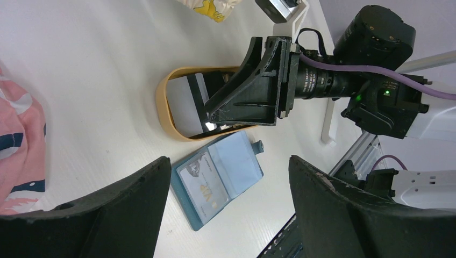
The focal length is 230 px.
Operator: Is 4 inches more than the distance from the fingertips to the thin card located at (x=198, y=174)? Format: JSON
Robot: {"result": false}
